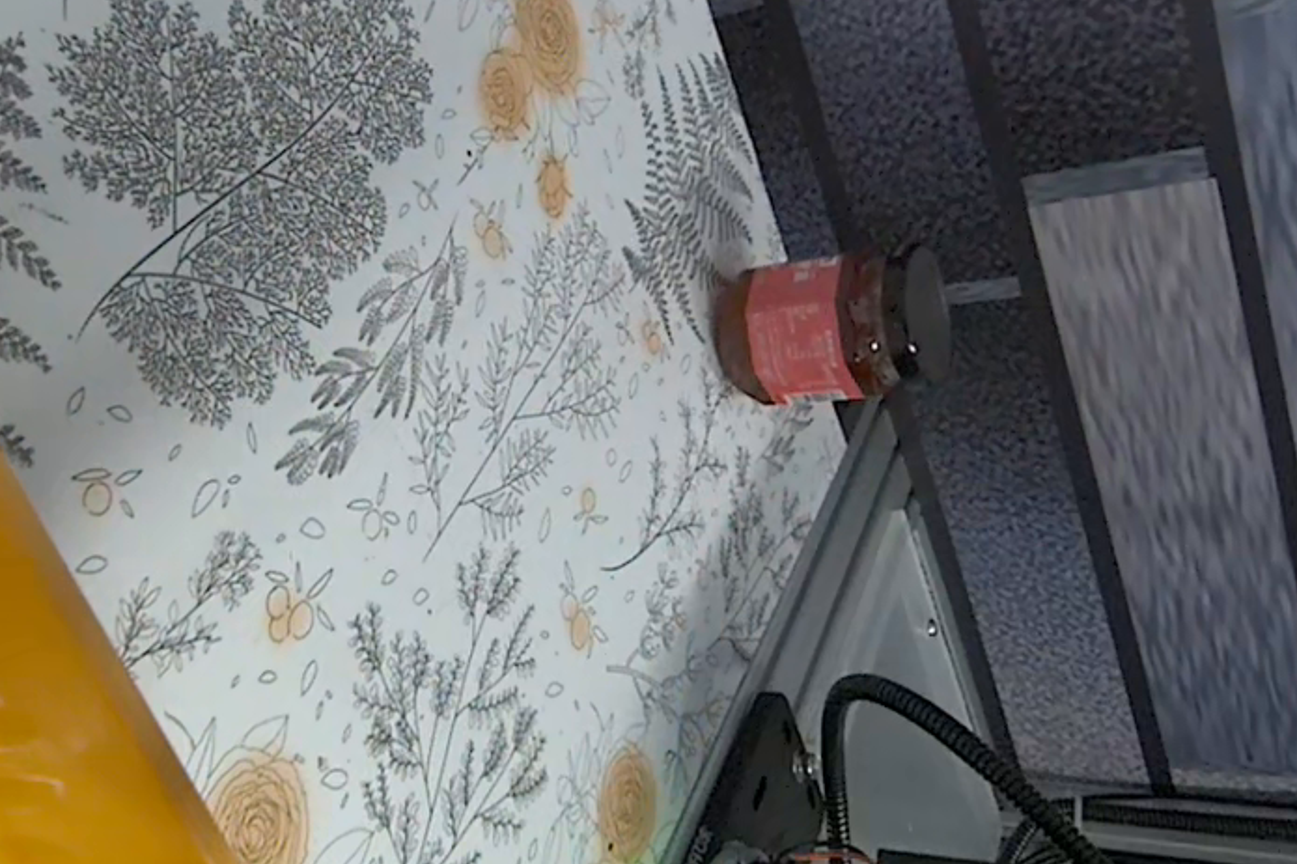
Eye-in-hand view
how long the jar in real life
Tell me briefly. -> 93 millimetres or so.
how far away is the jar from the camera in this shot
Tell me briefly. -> About 502 millimetres from the camera.
